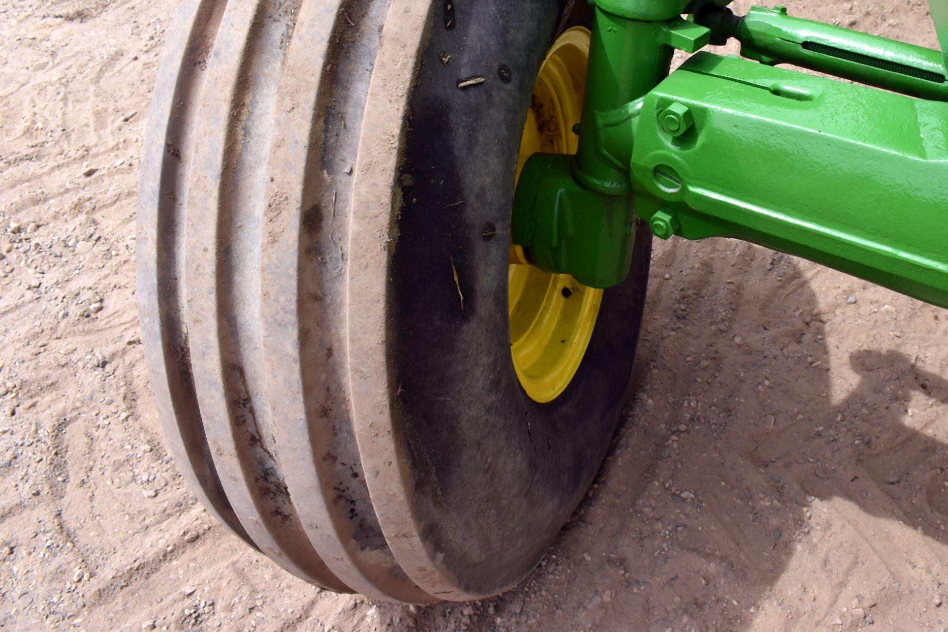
Q: Next: pixel (374, 186) or the yellow wheel rim, which is closer to the camera?
A: pixel (374, 186)
Q: Q: distance between pixel (689, 95) and the yellow wheel rim at (534, 288) in centimetres?
A: 35.7
Q: distance from pixel (946, 228) to pixel (374, 186) in centimetres?
A: 46.3
